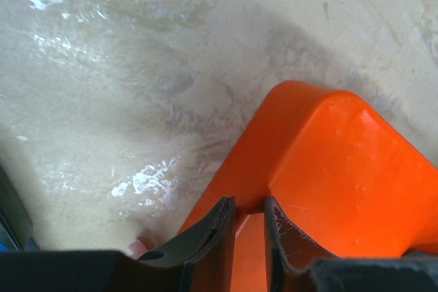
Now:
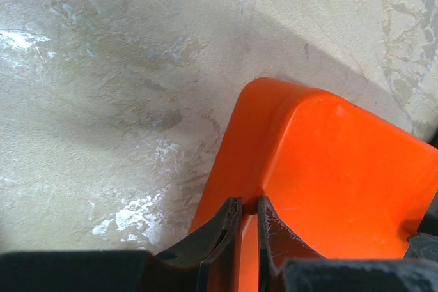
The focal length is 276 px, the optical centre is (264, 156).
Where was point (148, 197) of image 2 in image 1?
[163, 162]
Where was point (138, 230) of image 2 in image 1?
[155, 196]
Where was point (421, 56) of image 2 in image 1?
out of view
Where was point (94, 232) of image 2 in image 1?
[113, 193]
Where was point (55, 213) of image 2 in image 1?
[77, 171]
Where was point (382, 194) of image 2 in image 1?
[413, 164]
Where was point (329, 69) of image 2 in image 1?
[354, 31]
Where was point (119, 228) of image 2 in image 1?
[137, 191]
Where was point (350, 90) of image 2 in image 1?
[381, 55]
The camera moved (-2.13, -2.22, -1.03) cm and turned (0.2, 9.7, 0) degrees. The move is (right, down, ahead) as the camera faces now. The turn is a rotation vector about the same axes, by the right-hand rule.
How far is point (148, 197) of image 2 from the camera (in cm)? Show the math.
In image 1: (163, 162)
Lens distortion: small
Without the rotation = (163, 162) rotated by (-0.2, -9.7, 0) degrees = (106, 163)
Disparity in x = 106 - 148 = -42 px
Pixels from centre = 106 - 264 = -158 px
Depth = (focal length × move right - pixels from centre × move ahead) / disparity = (276 × (-2.13) - (-158) × (-1.03)) / (-42) = (-587.88 - 162.74) / (-42) = -750.62 / (-42) = 17.9 cm
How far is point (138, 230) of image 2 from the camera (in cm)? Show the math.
In image 1: (155, 196)
Lens distortion: small
Without the rotation = (155, 196) rotated by (-0.2, -9.7, 0) degrees = (96, 201)
Disparity in x = 96 - 138 = -42 px
Pixels from centre = 96 - 264 = -168 px
Depth = (focal length × move right - pixels from centre × move ahead) / disparity = (276 × (-2.13) - (-168) × (-1.03)) / (-42) = (-587.88 - 173.04) / (-42) = -760.92 / (-42) = 18.1 cm
